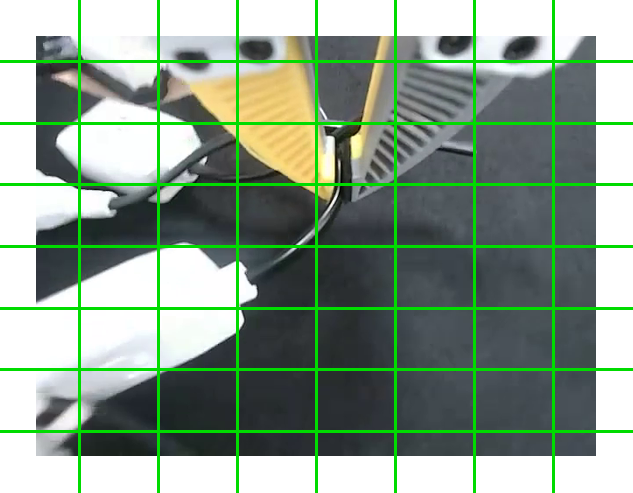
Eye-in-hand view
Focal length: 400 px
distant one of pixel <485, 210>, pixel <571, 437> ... pixel <485, 210>
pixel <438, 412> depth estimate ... 4.2 inches
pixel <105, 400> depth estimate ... 4.5 inches
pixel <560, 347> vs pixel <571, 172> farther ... pixel <571, 172>
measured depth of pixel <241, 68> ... 2.9 inches
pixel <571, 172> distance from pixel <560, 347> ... 2.8 inches
